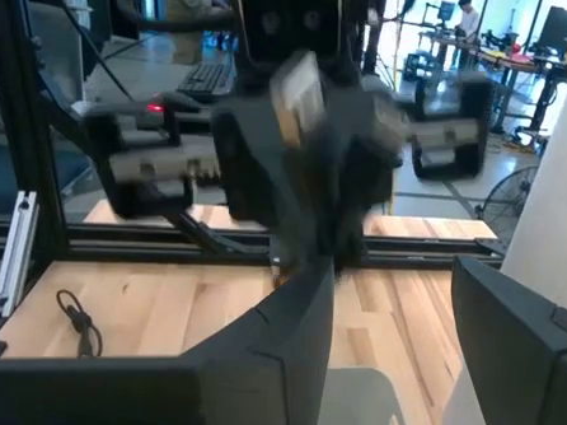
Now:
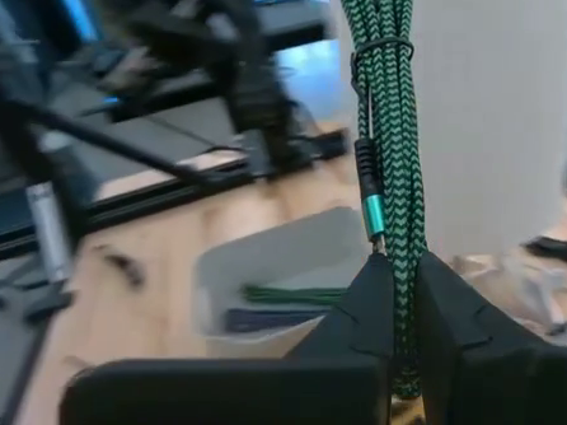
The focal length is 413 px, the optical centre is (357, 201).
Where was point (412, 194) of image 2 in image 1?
moved
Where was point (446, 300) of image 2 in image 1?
on the gripper
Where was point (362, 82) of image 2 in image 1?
moved
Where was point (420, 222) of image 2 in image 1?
moved
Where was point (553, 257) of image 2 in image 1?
out of view
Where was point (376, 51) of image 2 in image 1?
moved
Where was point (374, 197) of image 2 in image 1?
moved
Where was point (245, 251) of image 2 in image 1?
hidden
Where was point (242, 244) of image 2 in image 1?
hidden
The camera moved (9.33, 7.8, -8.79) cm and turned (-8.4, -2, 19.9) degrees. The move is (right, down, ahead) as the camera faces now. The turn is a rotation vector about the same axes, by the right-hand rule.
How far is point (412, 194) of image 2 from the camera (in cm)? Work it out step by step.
Same point in image 1: it moved, so can't triangulate
Estimated depth ≈ 10.0 cm
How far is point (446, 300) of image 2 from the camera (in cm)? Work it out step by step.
Same point in image 1: it moves with the camera, so can't triangulate
Estimated depth ≈ 7.6 cm
